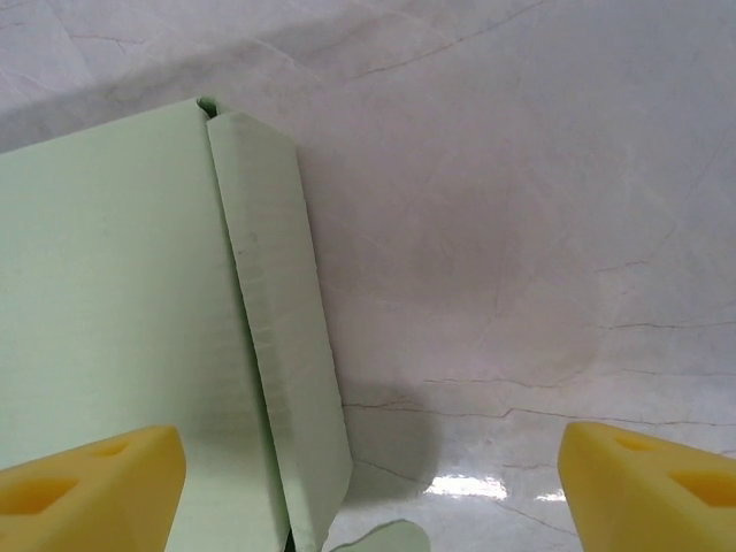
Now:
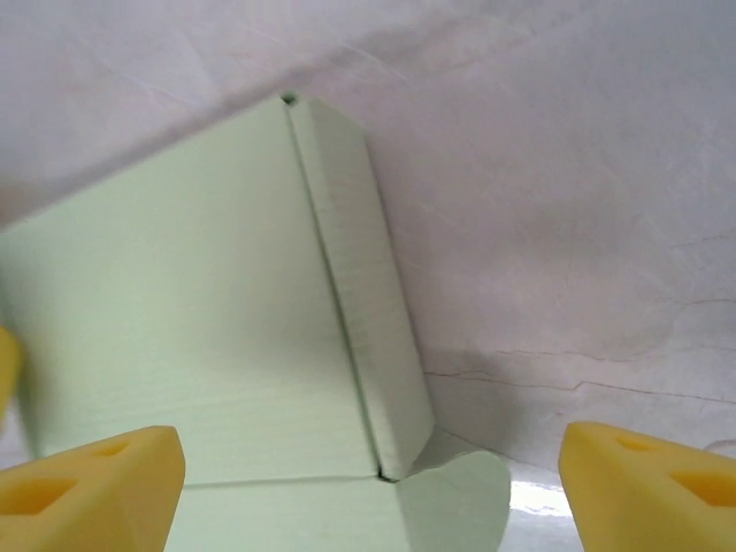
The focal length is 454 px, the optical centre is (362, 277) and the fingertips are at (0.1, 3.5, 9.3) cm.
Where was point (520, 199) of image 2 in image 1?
[447, 219]
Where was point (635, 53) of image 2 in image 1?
[561, 70]
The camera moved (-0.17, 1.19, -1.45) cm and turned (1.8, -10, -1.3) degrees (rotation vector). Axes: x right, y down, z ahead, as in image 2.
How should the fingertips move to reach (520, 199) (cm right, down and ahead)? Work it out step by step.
Match in image 1: (447, 219)
Lens distortion: small
Without the rotation = (447, 219) rotated by (-1.8, 10, 1.3) degrees = (533, 234)
Parallax in y = 234 - 199 = 35 px
Pixels from centre = 234 - 277 = -43 px
Depth = (focal length * move down - pixels from centre * move ahead) / parallax = (454 * 1.19 - (-43) * (-1.45)) / 35 = (540.26 - 62.35) / 35 = 477.91 / 35 = 13.7 cm
Right of the camera = (x - centre x) * depth / focal length = (520 - 362) * 13.7 / 454 = 4.8 cm
Down from the camera = (y - centre y) * depth / focal length = (199 - 277) * 13.7 / 454 = -2.4 cm
From the fingertips = (right, down, depth) - fingertips = (4.8, -2.4, 13.7) - (0.1, 3.5, 9.3) = (4.7, -5.9, 4.4) cm
If I closed now, would that point be between the fingertips? no
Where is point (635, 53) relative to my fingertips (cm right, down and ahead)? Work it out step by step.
Match in image 1: (561, 70)
Lens distortion: small
Without the rotation = (561, 70) rotated by (-1.8, 10, 1.3) degrees = (666, 73)
Parallax in x = 666 - 635 = 31 px
Pixels from centre = 666 - 362 = 304 px
Depth = (focal length * move right - pixels from centre * move ahead) / parallax = (454 * (-0.17) - 304 * (-1.45)) / 31 = (-77.18 - (-440.8)) / 31 = 363.62 / 31 = 11.7 cm
Right of the camera = (x - centre x) * depth / focal length = (635 - 362) * 11.7 / 454 = 7.0 cm
Down from the camera = (y - centre y) * depth / focal length = (53 - 277) * 11.7 / 454 = -5.8 cm
From the fingertips = (right, down, depth) - fingertips = (7.0, -5.8, 11.7) - (0.1, 3.5, 9.3) = (6.9, -9.3, 2.4) cm
If I closed now, would that point be between the fingertips? no
